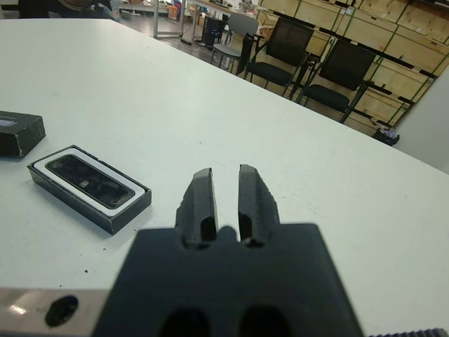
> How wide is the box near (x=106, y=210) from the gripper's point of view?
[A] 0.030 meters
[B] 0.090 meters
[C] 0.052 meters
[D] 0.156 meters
C
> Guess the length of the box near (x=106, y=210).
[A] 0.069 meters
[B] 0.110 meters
B
